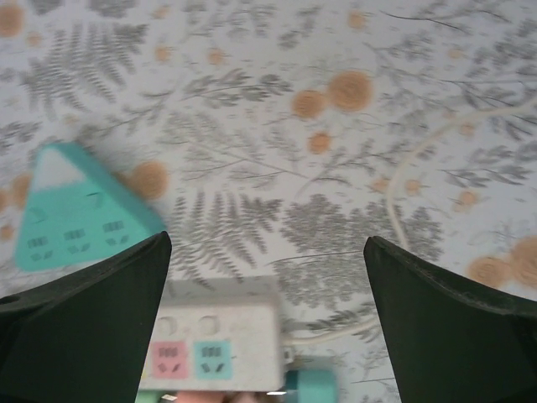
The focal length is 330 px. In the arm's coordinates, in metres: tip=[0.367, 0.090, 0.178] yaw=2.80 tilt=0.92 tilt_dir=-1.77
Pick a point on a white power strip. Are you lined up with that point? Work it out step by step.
White power strip: at (219, 343)
Where the gripper would land if lowered vertically: (301, 227)
Error right in the image ≈ -0.070 m
Error up in the image ≈ -0.104 m
Image right, in the arm's axes = (cos(yaw), sin(yaw)) = (cos(2.80), sin(2.80)) = (-0.942, 0.335)
Image up, in the arm's axes = (-sin(yaw), cos(yaw)) = (-0.335, -0.942)
Move = error right × image right + error up × image up = -0.070 × (-0.942, 0.335) + (-0.104) × (-0.335, -0.942) = (0.101, 0.075) m
New position = tip + move = (0.367, 0.090) + (0.101, 0.075) = (0.468, 0.165) m
Distance to move = √(0.101² + 0.075²) = 0.126 m
Lined up (within 0.02 m)? 0.126 ≥ 0.02, so no
